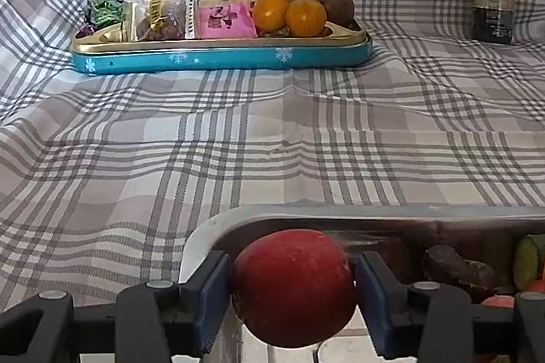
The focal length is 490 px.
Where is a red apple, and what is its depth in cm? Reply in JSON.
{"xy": [293, 288], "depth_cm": 13.2}
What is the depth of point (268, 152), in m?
0.323
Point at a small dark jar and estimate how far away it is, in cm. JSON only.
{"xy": [494, 6], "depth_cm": 57.2}
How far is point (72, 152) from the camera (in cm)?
31.4
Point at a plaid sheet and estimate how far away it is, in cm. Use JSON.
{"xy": [357, 140], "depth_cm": 34.5}
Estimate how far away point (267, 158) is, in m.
0.317
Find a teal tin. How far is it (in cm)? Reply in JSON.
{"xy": [220, 58], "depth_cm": 44.5}
